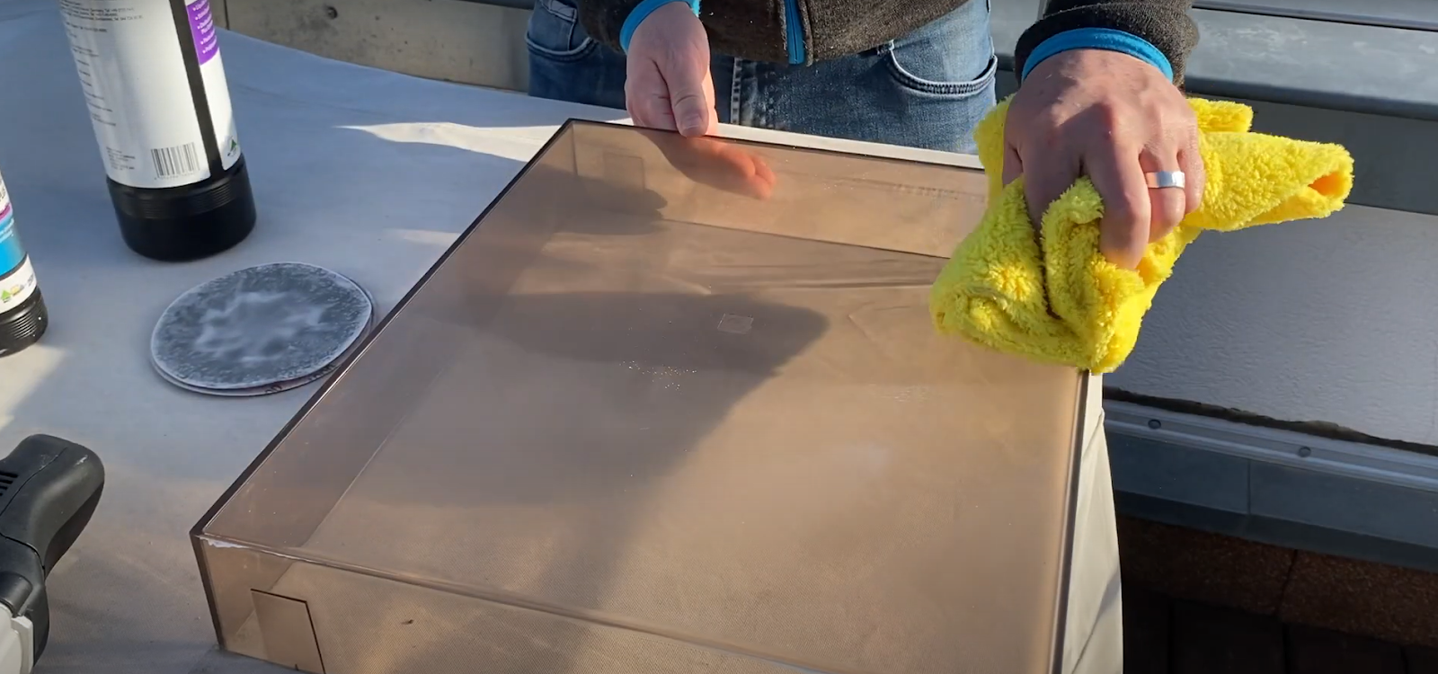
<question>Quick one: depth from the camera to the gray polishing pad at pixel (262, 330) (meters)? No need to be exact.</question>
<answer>0.84 meters</answer>
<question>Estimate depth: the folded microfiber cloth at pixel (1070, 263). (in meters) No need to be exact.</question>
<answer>0.71 meters</answer>
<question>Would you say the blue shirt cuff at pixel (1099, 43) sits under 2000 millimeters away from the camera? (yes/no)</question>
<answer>Yes</answer>
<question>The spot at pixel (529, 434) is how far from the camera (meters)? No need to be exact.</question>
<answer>0.76 meters</answer>
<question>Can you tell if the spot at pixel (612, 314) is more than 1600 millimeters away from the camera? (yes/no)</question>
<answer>No</answer>
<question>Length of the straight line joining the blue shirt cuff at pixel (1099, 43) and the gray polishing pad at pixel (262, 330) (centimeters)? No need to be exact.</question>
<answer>53 centimeters</answer>
